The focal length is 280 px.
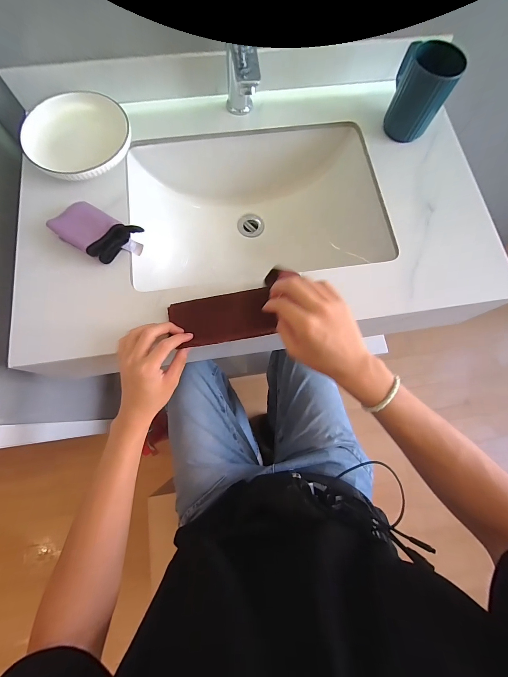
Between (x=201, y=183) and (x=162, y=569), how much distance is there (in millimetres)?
858

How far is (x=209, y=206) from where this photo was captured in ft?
2.05

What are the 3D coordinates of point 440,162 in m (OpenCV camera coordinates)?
(0.337, -0.318, 0.504)

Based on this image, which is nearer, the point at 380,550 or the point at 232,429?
the point at 380,550

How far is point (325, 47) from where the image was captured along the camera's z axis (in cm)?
50.5

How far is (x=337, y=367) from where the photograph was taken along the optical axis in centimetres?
31.9

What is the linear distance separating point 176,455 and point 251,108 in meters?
0.71

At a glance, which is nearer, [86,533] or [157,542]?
[86,533]

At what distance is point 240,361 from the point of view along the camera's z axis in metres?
0.87

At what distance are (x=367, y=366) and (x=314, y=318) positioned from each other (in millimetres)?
86

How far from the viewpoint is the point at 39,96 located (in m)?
0.49

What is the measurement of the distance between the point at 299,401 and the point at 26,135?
69.9cm

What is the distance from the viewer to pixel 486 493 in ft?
0.96

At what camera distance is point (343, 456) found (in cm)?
56.6

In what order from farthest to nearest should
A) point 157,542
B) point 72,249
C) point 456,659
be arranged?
point 157,542 → point 72,249 → point 456,659

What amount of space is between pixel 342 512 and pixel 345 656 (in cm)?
23.9

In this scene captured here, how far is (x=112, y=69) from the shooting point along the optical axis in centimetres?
46.9

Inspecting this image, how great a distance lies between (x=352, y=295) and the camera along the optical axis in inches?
18.33

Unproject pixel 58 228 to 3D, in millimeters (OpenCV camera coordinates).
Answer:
(-307, -173, 438)

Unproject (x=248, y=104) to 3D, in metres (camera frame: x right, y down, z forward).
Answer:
(-0.011, -0.446, 0.530)

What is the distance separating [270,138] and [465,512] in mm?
683

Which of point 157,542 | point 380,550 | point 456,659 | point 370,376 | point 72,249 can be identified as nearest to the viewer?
point 456,659

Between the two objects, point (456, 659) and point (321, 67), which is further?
point (321, 67)
